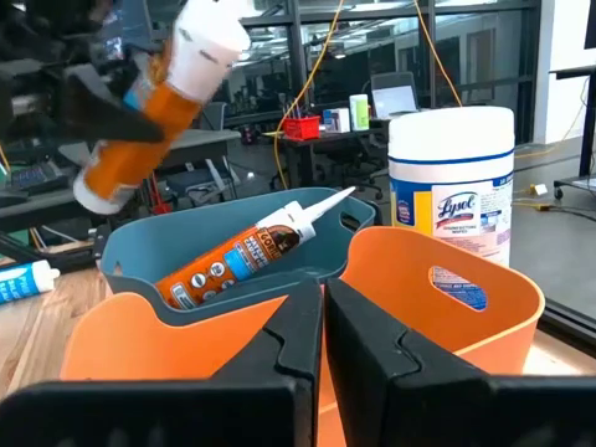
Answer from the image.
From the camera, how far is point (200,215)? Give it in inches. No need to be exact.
20 in
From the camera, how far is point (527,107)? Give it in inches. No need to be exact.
213 in
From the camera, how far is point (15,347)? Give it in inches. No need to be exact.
19 in
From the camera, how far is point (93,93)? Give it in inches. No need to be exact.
12 in
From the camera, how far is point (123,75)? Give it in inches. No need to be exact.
14 in
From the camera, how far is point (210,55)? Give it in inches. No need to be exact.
12 in
